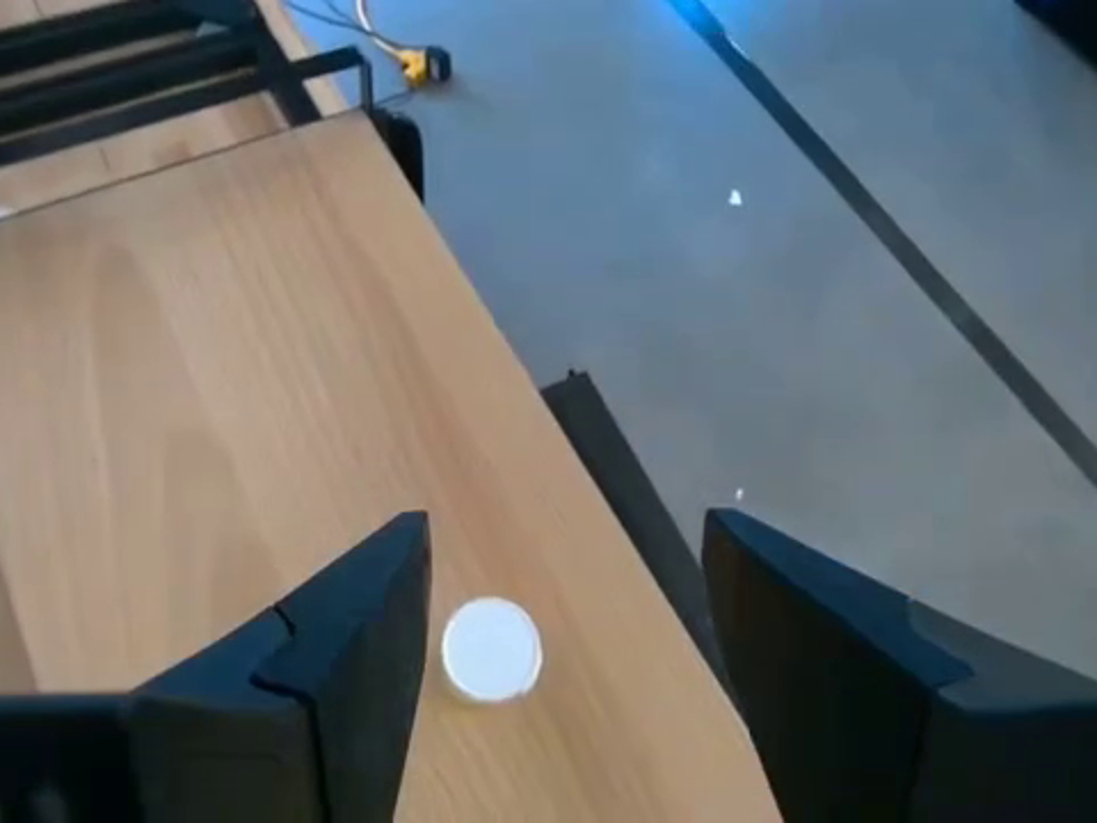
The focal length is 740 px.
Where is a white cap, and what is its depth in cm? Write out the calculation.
Location: (490, 632)
Endpoints: (491, 597), (491, 702)
Apparent span = 702 - 597 = 105 px
Actual span ≈ 2.6 cm
Depth = focal length × actual span / apparent span = 740 × 2.6 / 105 = 18.3 cm
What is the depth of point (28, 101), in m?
0.495
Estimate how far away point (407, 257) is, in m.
0.315
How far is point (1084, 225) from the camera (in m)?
1.804
